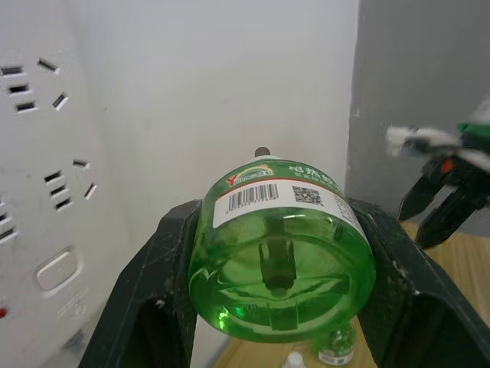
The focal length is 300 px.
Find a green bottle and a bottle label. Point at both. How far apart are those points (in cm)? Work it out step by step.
Green bottle: at (281, 268), depth ≈ 6.8 cm
Bottle label: at (272, 193), depth ≈ 6.8 cm
Difference across the image ≈ 1.7 cm
Depth difference = 6.8 - 6.8 = 0.0 cm
Straight-line distance = √(difference across the image² + depth difference²) = √(1.7² + 0.0²) = 1.7 cm
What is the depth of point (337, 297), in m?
0.072
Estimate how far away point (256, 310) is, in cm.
7.5
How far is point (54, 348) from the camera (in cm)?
13.6
